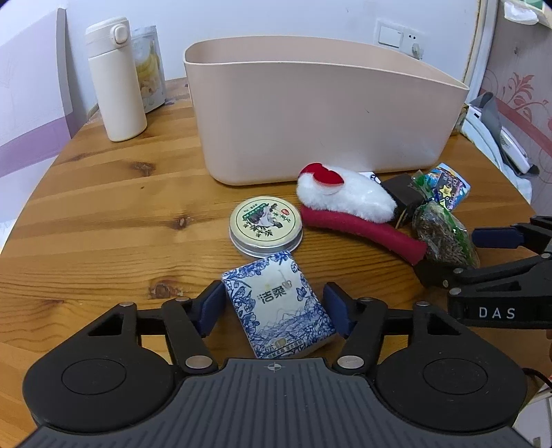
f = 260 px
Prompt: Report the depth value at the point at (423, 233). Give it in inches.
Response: 6.8 inches

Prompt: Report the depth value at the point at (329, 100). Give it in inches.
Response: 6.7 inches

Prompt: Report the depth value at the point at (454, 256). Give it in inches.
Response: 6.2 inches

